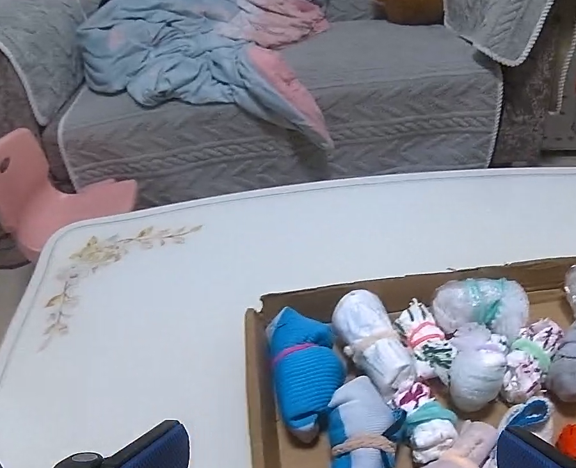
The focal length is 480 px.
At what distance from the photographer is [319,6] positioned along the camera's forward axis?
134.0cm

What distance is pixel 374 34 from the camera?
125.7 centimetres

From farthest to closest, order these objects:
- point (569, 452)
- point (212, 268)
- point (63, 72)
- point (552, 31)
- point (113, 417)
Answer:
point (63, 72), point (552, 31), point (212, 268), point (113, 417), point (569, 452)

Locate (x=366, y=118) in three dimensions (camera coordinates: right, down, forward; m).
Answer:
(0.177, -0.274, 1.092)

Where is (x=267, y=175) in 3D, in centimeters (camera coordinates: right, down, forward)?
(-5.0, -14.1, 115.2)

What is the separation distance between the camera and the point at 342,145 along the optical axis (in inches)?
44.31

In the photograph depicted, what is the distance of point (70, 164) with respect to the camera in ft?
3.536

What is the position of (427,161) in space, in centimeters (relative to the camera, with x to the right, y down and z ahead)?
(34.7, -19.2, 116.9)

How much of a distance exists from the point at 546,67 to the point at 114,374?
117.8 cm

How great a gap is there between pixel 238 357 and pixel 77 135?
89.9cm

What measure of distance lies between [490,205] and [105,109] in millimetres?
933

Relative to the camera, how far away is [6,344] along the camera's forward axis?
0.402 metres

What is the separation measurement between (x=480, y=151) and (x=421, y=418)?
3.411 feet

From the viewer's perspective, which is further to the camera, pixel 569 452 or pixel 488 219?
pixel 488 219

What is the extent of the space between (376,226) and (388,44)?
88.8cm

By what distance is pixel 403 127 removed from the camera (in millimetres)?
1109

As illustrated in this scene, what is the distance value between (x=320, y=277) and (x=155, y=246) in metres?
0.183

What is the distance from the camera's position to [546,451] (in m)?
0.098

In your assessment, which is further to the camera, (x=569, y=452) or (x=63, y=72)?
(x=63, y=72)

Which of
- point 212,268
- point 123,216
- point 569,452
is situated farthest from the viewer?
point 123,216

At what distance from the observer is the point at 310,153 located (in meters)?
1.132

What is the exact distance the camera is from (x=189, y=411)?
1.070 feet

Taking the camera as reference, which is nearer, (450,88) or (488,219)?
(488,219)
